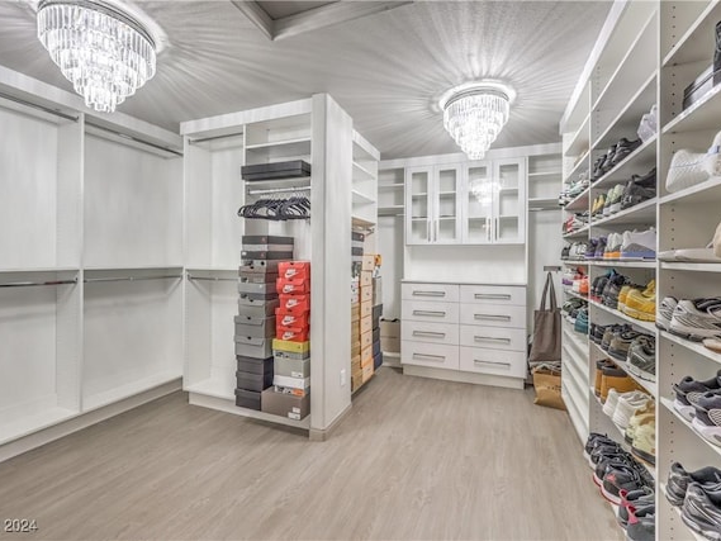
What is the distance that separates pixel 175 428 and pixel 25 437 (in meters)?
0.85

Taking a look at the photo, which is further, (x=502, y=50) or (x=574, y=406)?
(x=574, y=406)

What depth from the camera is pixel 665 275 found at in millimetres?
1210

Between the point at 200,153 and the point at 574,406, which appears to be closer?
the point at 574,406

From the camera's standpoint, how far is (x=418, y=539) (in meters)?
1.56

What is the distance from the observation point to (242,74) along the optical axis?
2.23 m

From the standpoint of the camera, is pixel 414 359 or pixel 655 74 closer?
pixel 655 74

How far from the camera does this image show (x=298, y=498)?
6.06ft

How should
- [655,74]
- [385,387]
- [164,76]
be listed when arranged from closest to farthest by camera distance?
1. [655,74]
2. [164,76]
3. [385,387]

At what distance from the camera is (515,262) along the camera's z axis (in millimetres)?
3820

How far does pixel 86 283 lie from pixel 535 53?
361 centimetres

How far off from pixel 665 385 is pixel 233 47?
8.44 feet

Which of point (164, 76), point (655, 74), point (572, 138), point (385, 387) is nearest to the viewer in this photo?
point (655, 74)

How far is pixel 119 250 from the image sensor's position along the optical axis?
3.15 m

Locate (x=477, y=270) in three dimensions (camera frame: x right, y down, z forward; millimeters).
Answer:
(1366, 0, 3989)

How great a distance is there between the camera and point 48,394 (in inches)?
105

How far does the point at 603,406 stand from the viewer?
6.00ft

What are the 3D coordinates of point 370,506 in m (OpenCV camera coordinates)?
(0.06, 1.21, 1.78)

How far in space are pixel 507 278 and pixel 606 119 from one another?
6.82 feet

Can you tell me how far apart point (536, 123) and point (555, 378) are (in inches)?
88.0

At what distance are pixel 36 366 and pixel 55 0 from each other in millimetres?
2389

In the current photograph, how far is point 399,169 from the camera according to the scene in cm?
421

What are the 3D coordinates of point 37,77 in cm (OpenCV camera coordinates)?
(-213, -127, 235)
